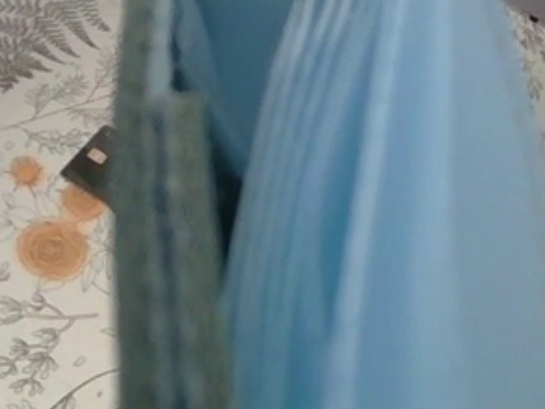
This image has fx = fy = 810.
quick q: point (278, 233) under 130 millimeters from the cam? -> yes
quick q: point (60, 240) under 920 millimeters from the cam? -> yes
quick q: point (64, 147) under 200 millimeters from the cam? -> no
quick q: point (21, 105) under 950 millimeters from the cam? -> yes
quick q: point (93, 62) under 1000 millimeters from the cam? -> yes
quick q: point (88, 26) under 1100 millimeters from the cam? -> yes
